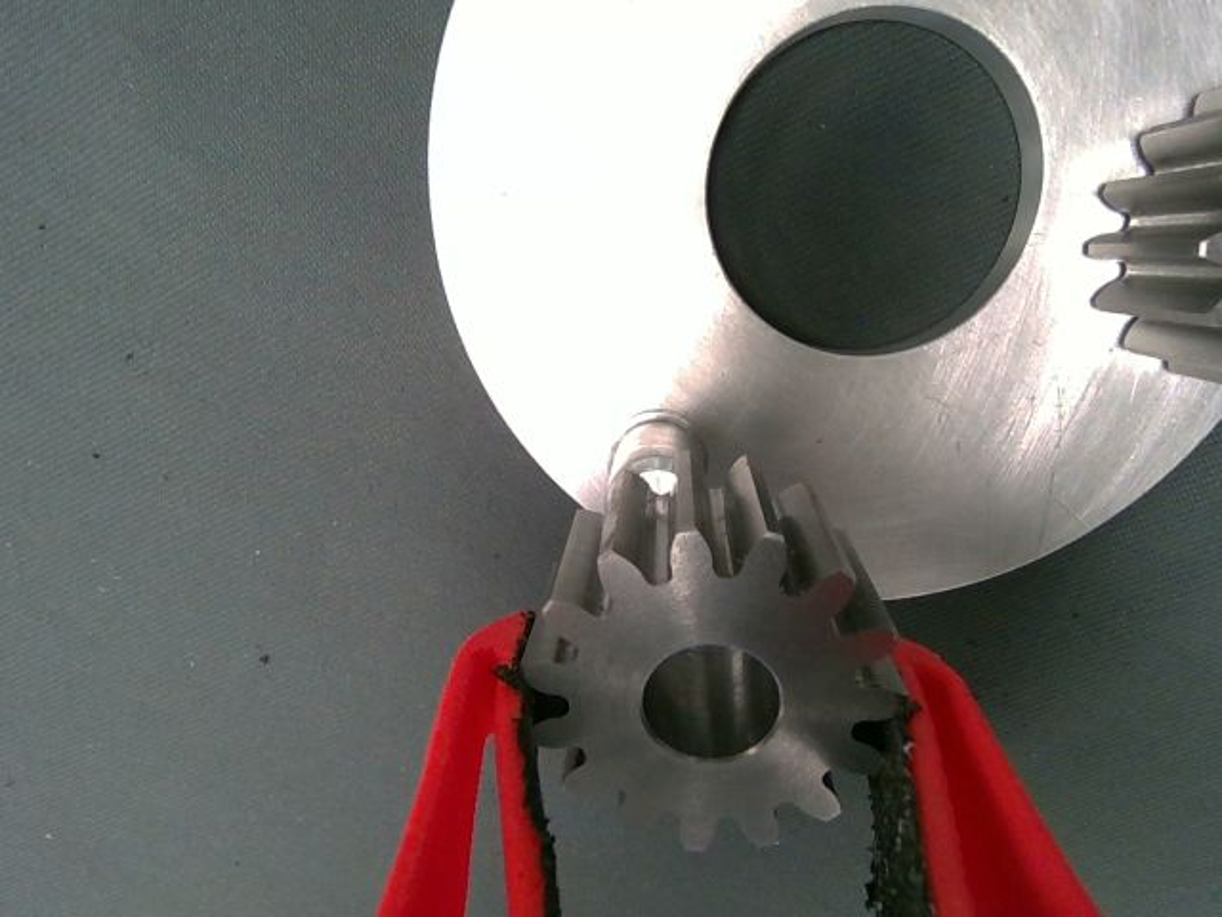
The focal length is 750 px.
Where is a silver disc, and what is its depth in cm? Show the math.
Position in the image: (965, 453)
Opposite edges: (449, 298), (1089, 298)
Apparent size = 1089 − 449 = 640 px
Physical size ≈ 10.0 cm
Distance from the camera = focal length × physical size / apparent size = 750 × 10.0 / 640 = 11.7 cm
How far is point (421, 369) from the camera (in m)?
0.13
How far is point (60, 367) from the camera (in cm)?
13.2
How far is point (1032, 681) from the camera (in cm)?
14.2
